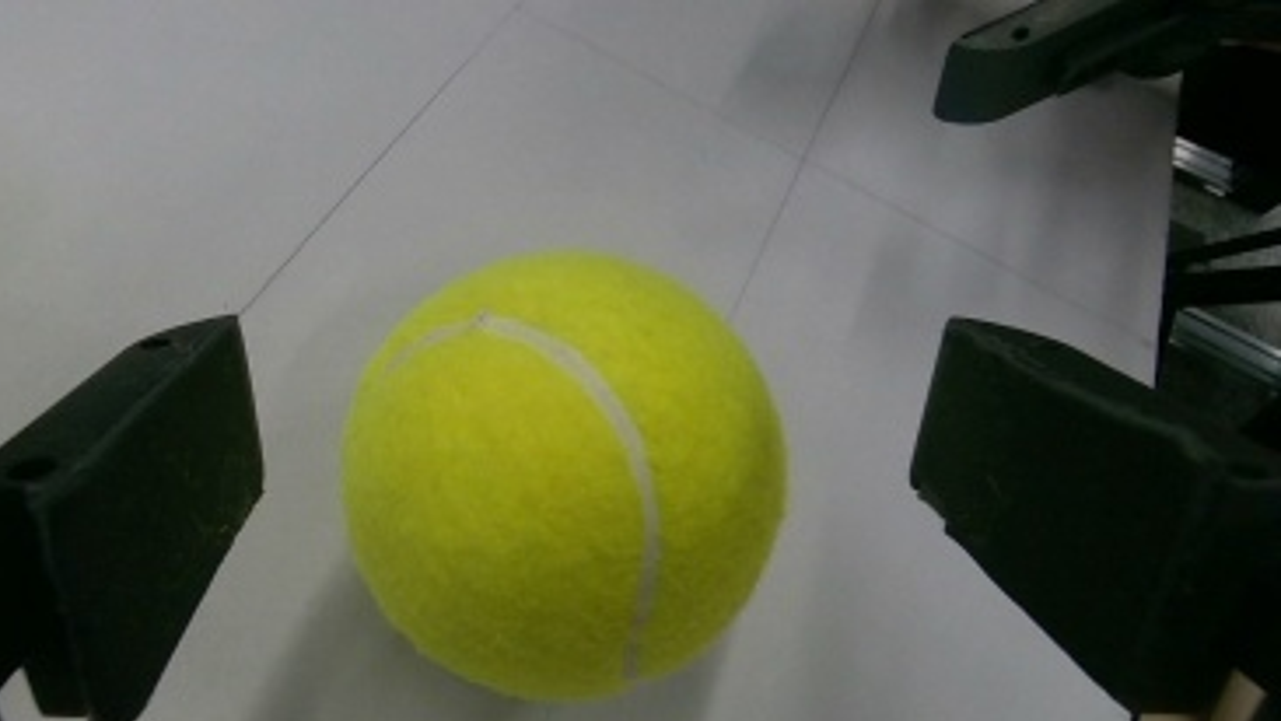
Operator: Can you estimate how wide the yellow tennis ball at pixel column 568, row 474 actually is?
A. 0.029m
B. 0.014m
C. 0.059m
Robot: C. 0.059m
